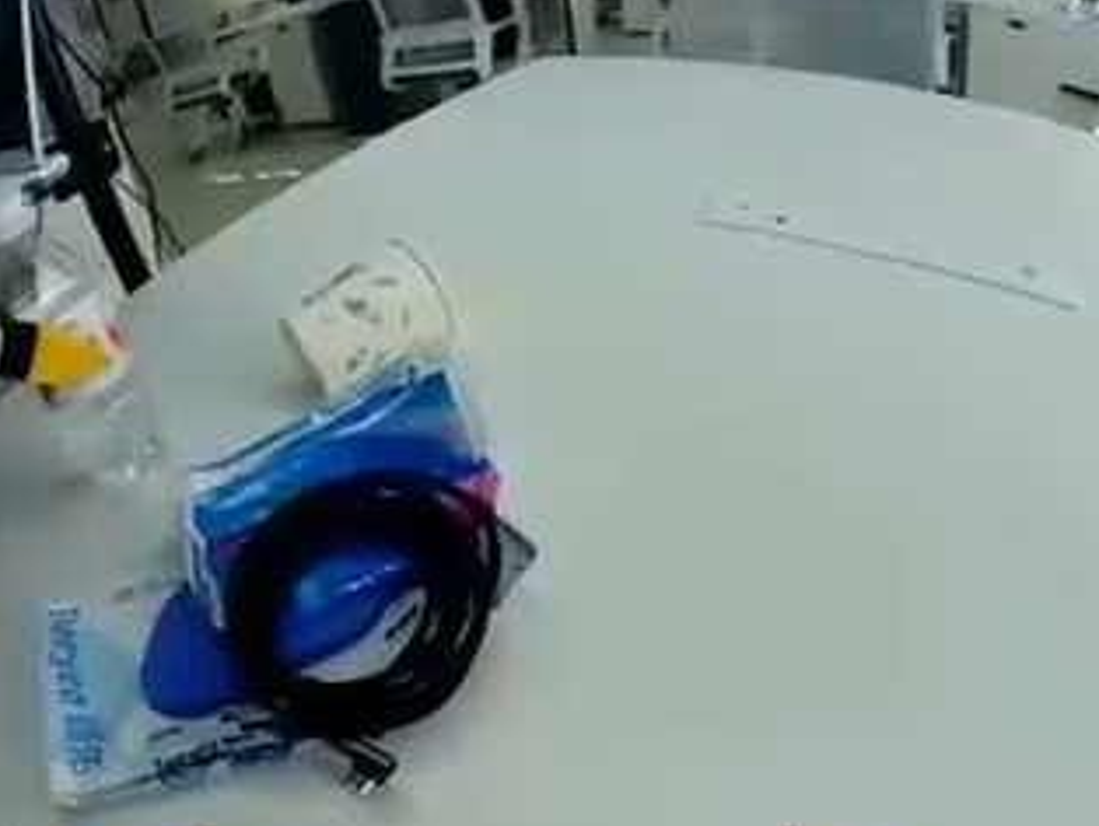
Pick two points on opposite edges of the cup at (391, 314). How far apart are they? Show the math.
Real size ≈ 8.3 cm
Edges: (306, 366), (438, 286)
Size in the image = √((438 − 306)² + (366 − 286)²) = 154 px
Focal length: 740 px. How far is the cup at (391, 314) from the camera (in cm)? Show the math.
Distance from the camera = focal length × real size / size in the image = 740 × 8.3 / 154 = 39.9 cm
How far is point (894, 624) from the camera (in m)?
0.248
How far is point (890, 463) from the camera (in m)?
0.305
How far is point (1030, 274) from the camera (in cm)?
40.1
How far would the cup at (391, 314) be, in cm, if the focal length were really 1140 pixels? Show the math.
Distance from the camera = focal length × real size / size in the image = 1140 × 8.3 / 154 = 61.4 cm
